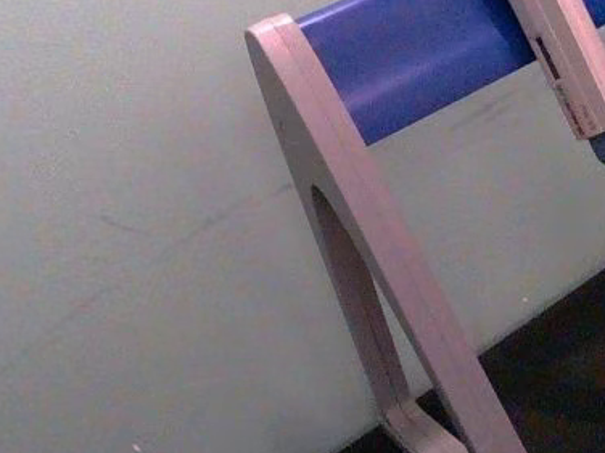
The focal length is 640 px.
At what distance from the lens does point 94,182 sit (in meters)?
0.376

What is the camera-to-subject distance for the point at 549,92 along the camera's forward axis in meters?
0.438

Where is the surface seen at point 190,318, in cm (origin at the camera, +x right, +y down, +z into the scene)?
(-7.0, 5.8, 41.4)

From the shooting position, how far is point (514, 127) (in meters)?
0.437

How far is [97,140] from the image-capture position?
37.0 cm

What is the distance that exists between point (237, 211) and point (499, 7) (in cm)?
22.9

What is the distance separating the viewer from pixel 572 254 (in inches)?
18.46

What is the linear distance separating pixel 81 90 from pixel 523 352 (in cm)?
28.9

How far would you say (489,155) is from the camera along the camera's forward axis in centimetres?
43.7

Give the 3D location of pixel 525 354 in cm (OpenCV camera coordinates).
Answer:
(12.4, 7.1, 35.3)

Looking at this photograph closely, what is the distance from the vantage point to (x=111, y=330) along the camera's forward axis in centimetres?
40.3

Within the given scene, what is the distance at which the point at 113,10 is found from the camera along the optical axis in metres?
0.351

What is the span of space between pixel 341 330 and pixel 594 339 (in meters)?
0.172

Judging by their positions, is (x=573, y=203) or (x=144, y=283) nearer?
(x=144, y=283)

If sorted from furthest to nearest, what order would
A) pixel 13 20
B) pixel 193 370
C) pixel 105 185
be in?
1. pixel 193 370
2. pixel 105 185
3. pixel 13 20

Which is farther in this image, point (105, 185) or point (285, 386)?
point (285, 386)

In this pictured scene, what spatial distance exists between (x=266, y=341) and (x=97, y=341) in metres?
0.106

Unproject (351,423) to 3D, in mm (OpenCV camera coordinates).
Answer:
(36, 139, 463)

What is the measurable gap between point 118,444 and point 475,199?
28.6 centimetres

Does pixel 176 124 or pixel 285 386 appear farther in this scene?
pixel 285 386

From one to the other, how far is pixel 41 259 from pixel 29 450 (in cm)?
12.3

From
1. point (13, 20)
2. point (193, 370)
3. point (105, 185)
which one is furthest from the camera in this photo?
point (193, 370)

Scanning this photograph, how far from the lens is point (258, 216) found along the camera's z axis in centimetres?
40.7
